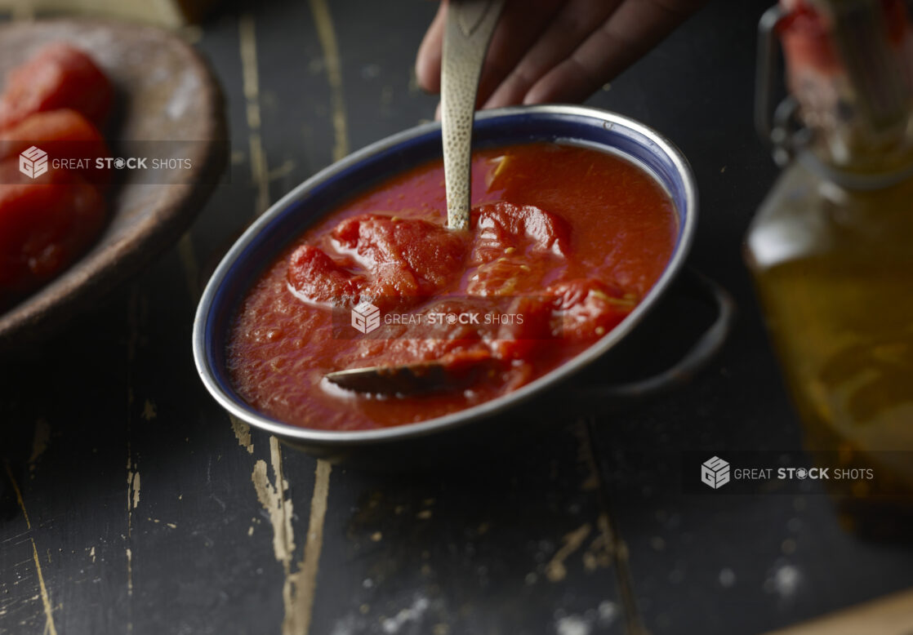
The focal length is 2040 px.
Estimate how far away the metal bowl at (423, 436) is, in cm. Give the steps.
Opposite edges: (192, 352), (698, 213)
True span ≈ 18.7 cm
Span in the image = √((698 - 192)² + (352 - 213)²) = 525 px
Depth = focal length · true span / span in the image = 2040 · 18.7 / 525 = 72.7 cm
